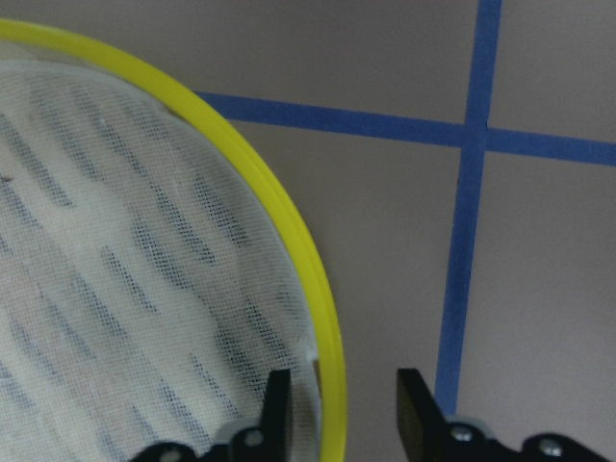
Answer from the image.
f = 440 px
depth of the surface at (520, 343) (centimetres)	19
distance from camera to the surface at (173, 58) (centimetres)	18
nearest to cam (the surface at (382, 170)|the surface at (125, 125))	surface at (125, 125)
